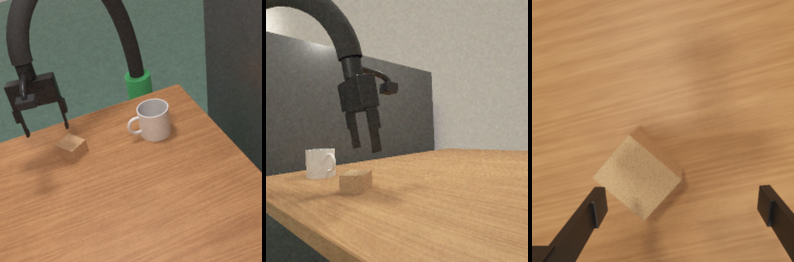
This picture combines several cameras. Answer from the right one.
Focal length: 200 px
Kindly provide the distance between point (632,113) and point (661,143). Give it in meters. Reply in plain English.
As the crow flies, point (632,113) to point (661,143) is 0.047 meters.
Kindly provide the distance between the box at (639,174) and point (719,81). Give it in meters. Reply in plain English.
As the crow flies, the box at (639,174) to point (719,81) is 0.127 meters.
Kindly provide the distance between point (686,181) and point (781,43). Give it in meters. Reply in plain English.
As the crow flies, point (686,181) to point (781,43) is 0.180 meters.
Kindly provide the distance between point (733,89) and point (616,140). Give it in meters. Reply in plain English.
As the crow flies, point (733,89) to point (616,140) is 0.142 meters.
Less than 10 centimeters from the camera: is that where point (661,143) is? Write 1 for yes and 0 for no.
0
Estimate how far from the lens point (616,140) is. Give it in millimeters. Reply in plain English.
Point (616,140) has a depth from the camera of 228 millimeters.
